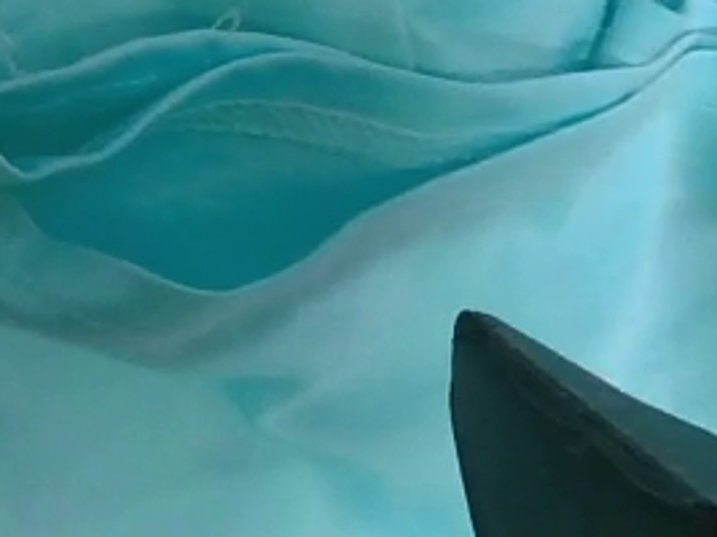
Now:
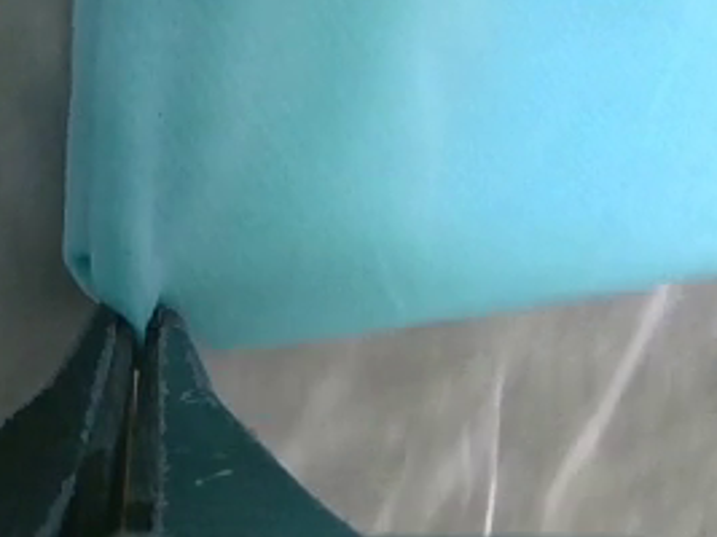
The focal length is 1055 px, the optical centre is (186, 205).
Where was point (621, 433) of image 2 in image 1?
out of view
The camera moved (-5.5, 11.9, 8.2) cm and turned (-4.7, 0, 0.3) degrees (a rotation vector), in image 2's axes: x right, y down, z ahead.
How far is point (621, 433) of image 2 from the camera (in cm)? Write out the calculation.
In image 1: out of view, so can't triangulate
Depth ≈ 23.5 cm
